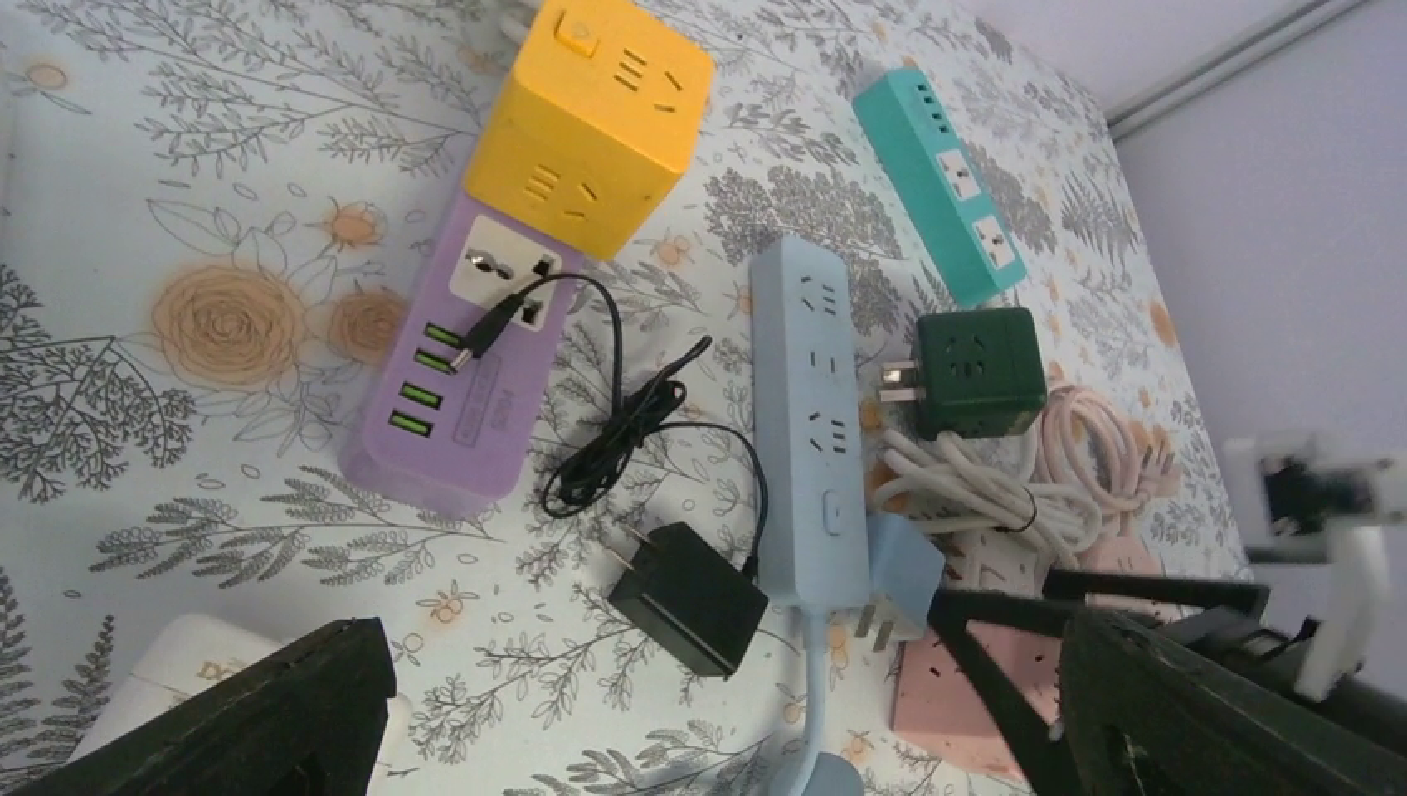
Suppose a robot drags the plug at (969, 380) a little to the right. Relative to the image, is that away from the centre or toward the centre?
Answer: away from the centre
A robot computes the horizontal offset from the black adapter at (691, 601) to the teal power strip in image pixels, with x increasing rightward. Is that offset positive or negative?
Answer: positive
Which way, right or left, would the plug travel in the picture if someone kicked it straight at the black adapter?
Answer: left
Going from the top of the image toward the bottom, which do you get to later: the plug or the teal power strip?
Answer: the plug
